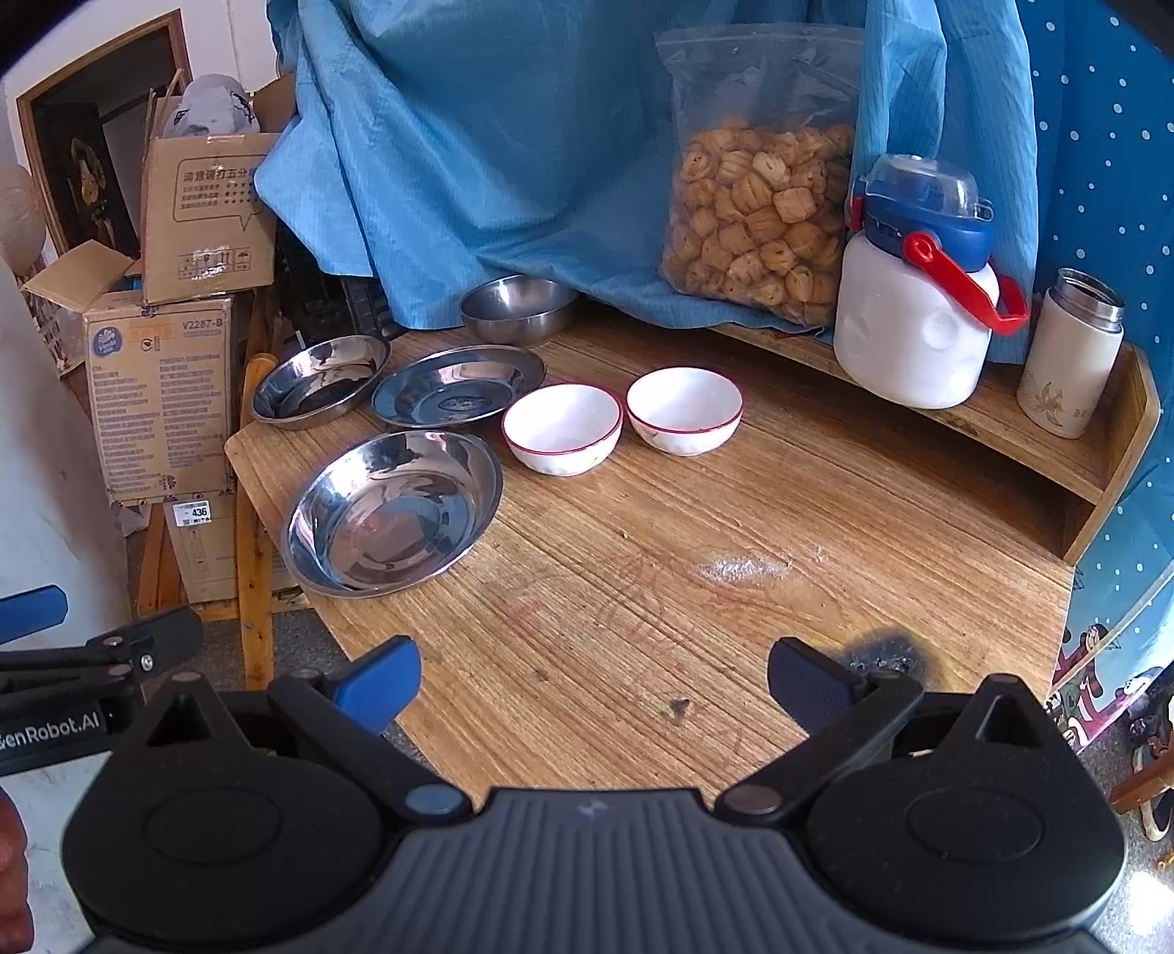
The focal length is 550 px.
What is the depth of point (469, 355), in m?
0.50
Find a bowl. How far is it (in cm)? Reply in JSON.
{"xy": [687, 412], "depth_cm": 39.5}
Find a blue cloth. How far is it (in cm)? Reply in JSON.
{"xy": [462, 144], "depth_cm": 48.5}
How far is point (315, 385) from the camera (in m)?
0.53
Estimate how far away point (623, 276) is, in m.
0.46
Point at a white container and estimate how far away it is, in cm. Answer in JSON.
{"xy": [907, 343], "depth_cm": 26.0}
